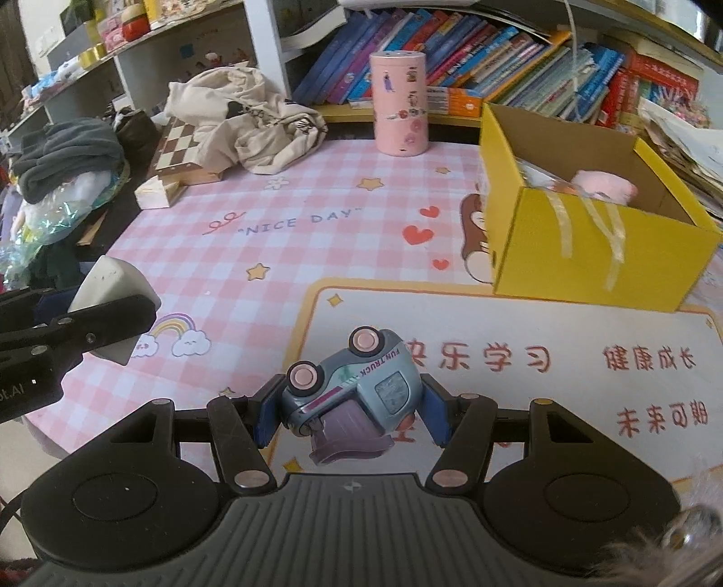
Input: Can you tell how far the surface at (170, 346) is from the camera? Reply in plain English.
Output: The surface at (170, 346) lies at roughly 30.5 cm from the camera.
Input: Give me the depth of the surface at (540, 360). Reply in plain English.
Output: In this image, the depth of the surface at (540, 360) is roughly 25.1 cm.
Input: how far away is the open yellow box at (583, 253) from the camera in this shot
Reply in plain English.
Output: The open yellow box at (583, 253) is at a depth of 23.2 cm.
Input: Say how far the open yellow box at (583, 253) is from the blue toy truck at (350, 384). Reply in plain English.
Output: The distance separating the open yellow box at (583, 253) and the blue toy truck at (350, 384) is roughly 23.7 cm.
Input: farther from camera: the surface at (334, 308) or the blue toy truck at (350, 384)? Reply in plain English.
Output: Of the pair the surface at (334, 308) and the blue toy truck at (350, 384), the one farther out is the surface at (334, 308).
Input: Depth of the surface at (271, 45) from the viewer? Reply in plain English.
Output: The distance from the camera to the surface at (271, 45) comes out to 43.3 cm.
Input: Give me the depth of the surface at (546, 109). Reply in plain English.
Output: The photo places the surface at (546, 109) at a depth of 48.9 cm.
